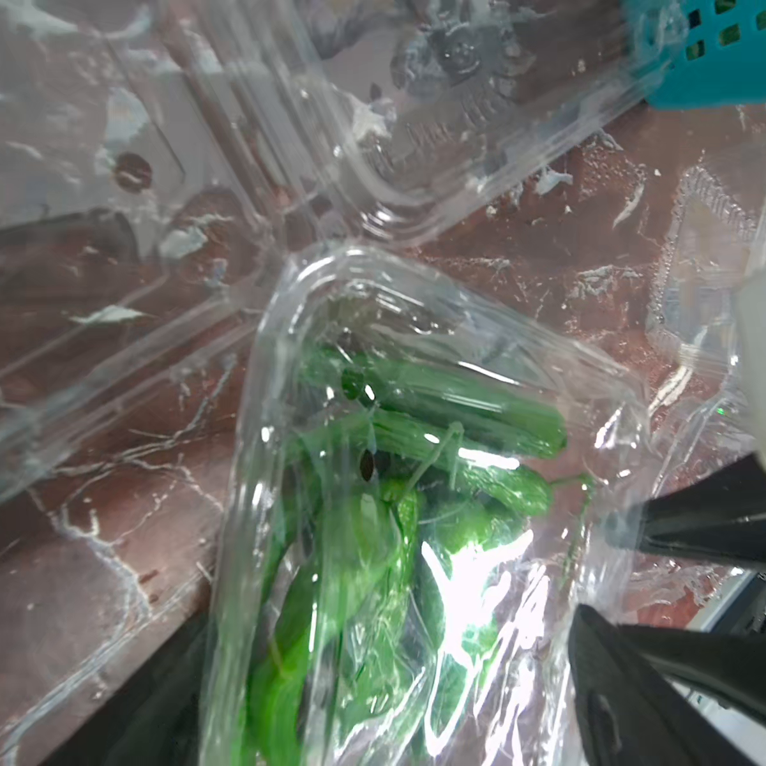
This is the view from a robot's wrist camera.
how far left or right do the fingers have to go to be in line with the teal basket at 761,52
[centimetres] The lateral move that lines the hand up with the teal basket at 761,52 is 14.3 centimetres to the right.
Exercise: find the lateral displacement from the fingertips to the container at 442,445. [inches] To be in line with the container at 442,445, the fingertips should slide 0.7 inches to the right.
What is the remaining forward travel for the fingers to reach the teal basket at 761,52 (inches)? The approach-axis offset between the TCP and the teal basket at 761,52 is 5.5 inches.
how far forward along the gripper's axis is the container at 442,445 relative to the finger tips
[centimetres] The fingertips would come level with the container at 442,445 after a forward move of 6.2 centimetres.
